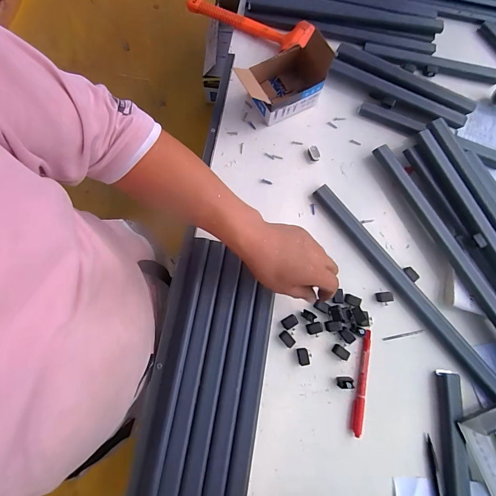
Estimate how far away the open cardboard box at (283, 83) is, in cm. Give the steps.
Edge pixels: (247, 95), (334, 53)
Real size ≈ 17.1 cm
Size in the image = sqrt((334 - 247)^2 + (95 - 53)^2) = 97 px
Focal length ≈ 310 px
Depth = focal length * real size / size in the image = 310 * 17.1 / 97 = 54.6 cm
